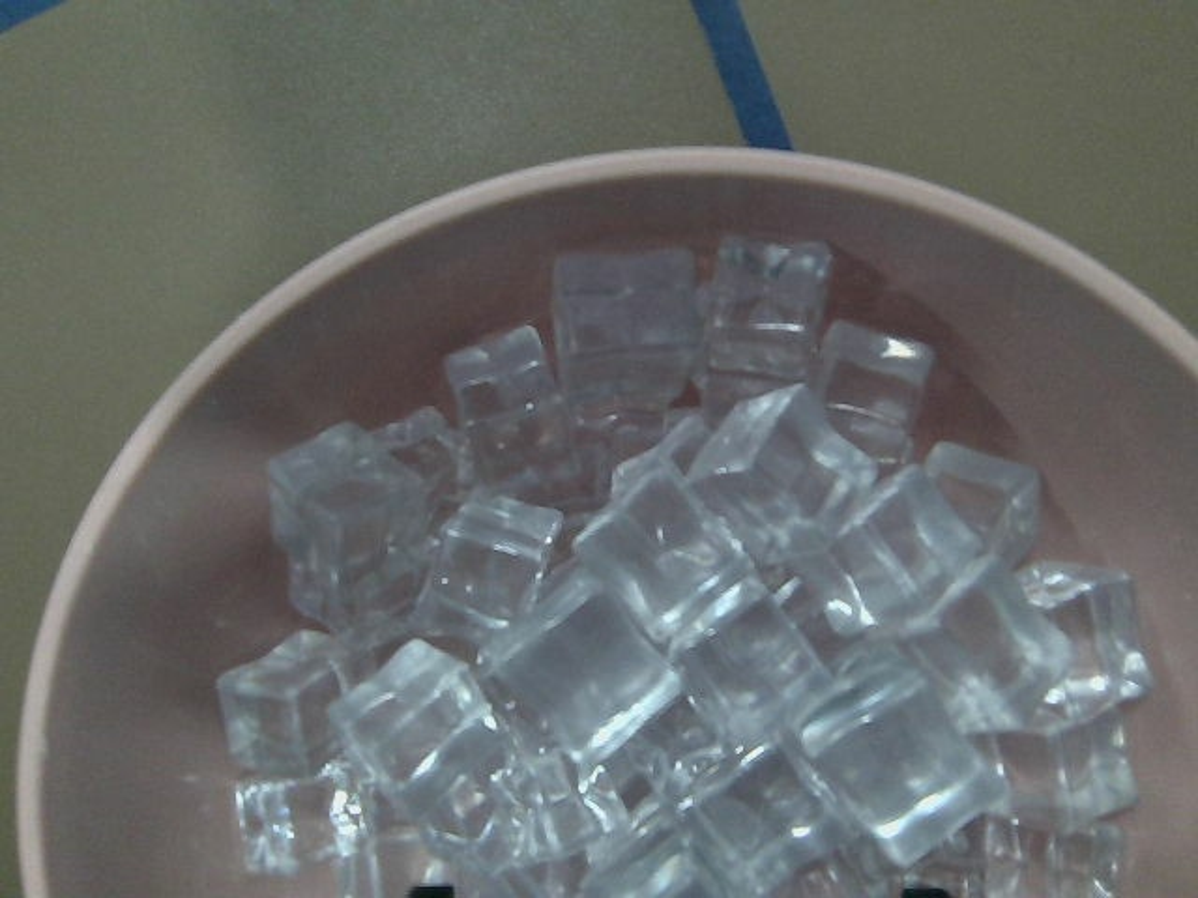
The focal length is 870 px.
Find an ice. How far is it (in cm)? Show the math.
Location: (276, 696)
Edge pixels: (283, 642), (283, 773)
Size in the image = 773 - 642 = 131 px
Physical size ≈ 2.5 cm
Distance from the camera = focal length * physical size / size in the image = 870 * 2.5 / 131 = 16.6 cm
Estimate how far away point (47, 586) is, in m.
0.23
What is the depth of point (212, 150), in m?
0.22
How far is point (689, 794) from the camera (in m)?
0.16
